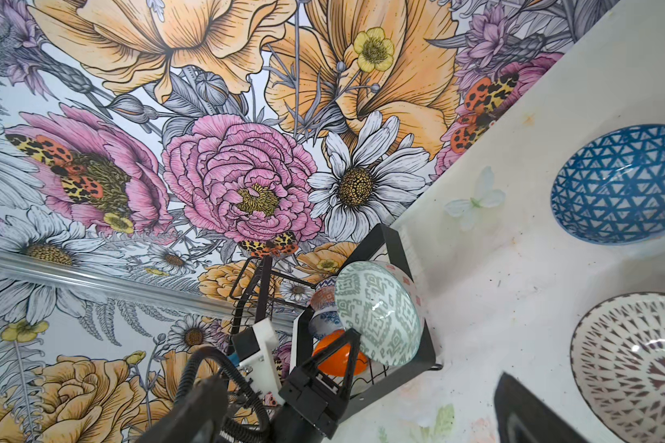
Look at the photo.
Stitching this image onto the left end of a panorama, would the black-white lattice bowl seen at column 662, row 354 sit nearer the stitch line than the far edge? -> Yes
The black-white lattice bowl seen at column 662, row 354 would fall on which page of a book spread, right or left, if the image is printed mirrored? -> Left
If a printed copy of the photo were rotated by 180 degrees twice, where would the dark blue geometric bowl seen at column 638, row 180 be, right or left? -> Right
